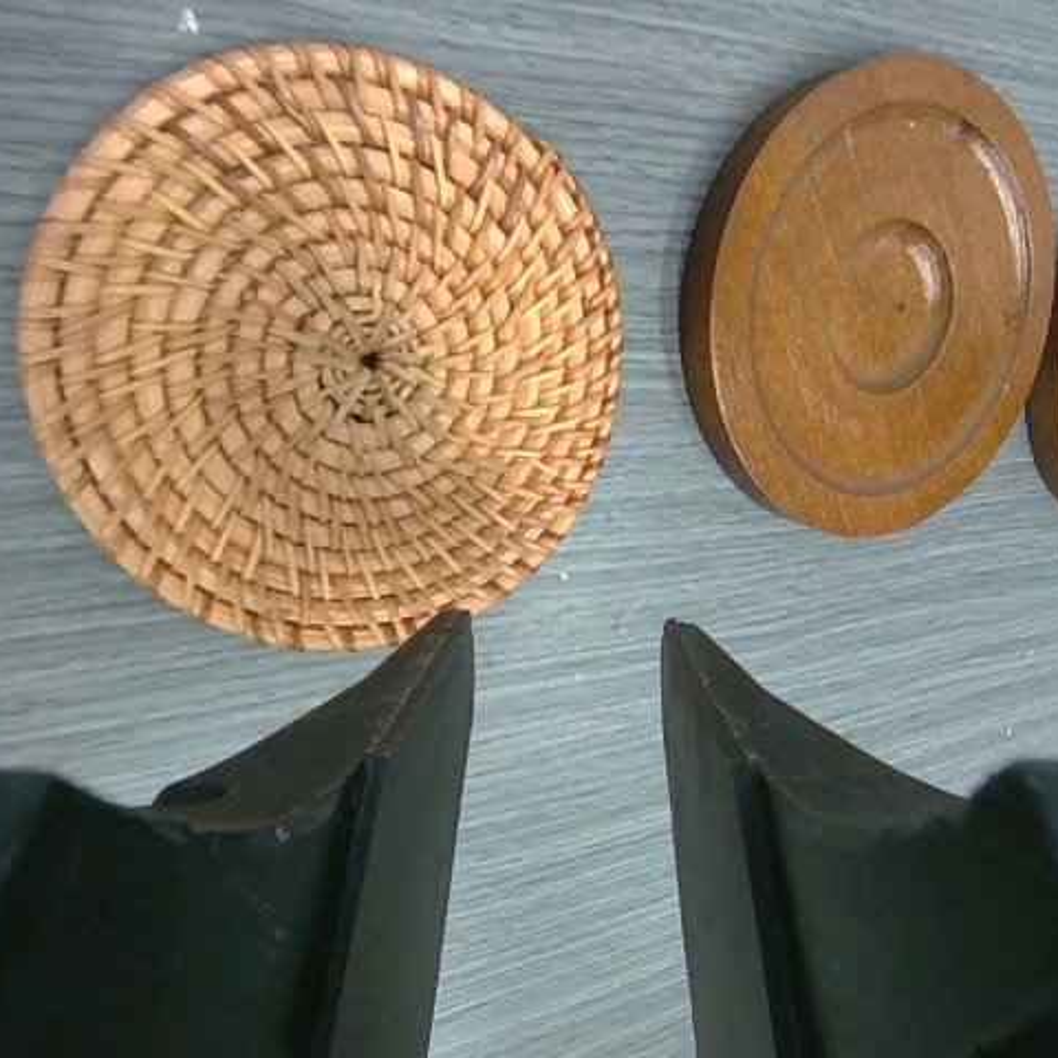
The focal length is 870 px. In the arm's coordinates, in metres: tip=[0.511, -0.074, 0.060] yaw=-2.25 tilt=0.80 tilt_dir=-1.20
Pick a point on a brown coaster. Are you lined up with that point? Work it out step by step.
Brown coaster: at (318, 320)
Spot straight below the gripper: (494, 586)
Error right in the image ≈ -0.033 m
Error up in the image ≈ 0.052 m
Image right, in the arm's axes = (cos(yaw), sin(yaw)) = (cos(-2.25), sin(-2.25)) = (-0.628, -0.778)
Image up, in the arm's axes = (-sin(yaw), cos(yaw)) = (0.778, -0.628)
Move = error right · image right + error up · image up = -0.033 · (-0.628, -0.778) + 0.052 · (0.778, -0.628) = (0.061, -0.007) m
Goal = tip + move = (0.511, -0.074) + (0.061, -0.007) = (0.572, -0.081) m
Distance to move = √(0.061² + (-0.007)²) = 0.061 m
Lined up (within 0.02 m)? 0.061 ≥ 0.02, so no
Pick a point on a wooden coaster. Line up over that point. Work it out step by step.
Wooden coaster: at (867, 274)
Spot straight below the gripper: (494, 586)
Error right in the image ≈ 0.092 m
Error up in the image ≈ 0.066 m
Image right, in the arm's axes = (cos(yaw), sin(yaw)) = (cos(-2.25), sin(-2.25)) = (-0.628, -0.778)
Image up, in the arm's axes = (-sin(yaw), cos(yaw)) = (0.778, -0.628)
Move = error right · image right + error up · image up = 0.092 · (-0.628, -0.778) + 0.066 · (0.778, -0.628) = (-0.006, -0.113) m
Goal = tip + move = (0.511, -0.074) + (-0.006, -0.113) = (0.505, -0.187) m
Distance to move = √((-0.006)² + (-0.113)²) = 0.113 m
Lined up to begin with (within 0.02 m)? 0.113 ≥ 0.02, so no
